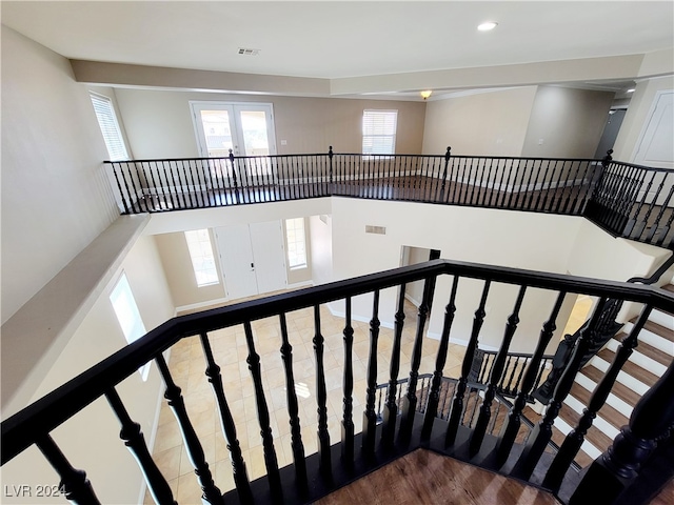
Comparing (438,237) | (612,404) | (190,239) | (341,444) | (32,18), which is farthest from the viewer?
(190,239)

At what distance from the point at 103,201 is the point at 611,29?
6.32m

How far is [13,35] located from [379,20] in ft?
10.9

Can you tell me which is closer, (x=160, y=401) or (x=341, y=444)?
(x=341, y=444)

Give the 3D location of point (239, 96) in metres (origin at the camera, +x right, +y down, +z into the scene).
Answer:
(-2.02, -3.25, 6.00)

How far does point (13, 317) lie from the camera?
2209mm

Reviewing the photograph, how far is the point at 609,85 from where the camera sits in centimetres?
565

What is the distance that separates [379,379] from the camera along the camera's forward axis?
5.00 meters

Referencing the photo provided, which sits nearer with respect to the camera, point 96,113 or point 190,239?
point 96,113

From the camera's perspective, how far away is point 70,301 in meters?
2.43

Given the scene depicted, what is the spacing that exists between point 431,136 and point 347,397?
791cm

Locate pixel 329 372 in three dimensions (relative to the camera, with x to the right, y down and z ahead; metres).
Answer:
(-0.14, 2.14, 5.13)

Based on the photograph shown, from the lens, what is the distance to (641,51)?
3518mm

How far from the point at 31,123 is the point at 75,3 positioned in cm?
123

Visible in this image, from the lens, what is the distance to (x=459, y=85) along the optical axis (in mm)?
4414

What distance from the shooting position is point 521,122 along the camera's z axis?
552 cm

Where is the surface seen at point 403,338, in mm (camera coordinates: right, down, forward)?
(1399, 1795, 6047)

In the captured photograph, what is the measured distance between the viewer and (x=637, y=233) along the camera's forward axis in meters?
3.33

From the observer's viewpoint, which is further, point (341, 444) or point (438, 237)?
point (438, 237)

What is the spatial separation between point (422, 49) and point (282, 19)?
179 centimetres

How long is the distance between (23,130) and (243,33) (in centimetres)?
219

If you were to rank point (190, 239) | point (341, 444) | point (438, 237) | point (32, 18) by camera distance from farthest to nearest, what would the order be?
point (190, 239) → point (438, 237) → point (32, 18) → point (341, 444)

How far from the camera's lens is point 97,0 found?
2143 mm
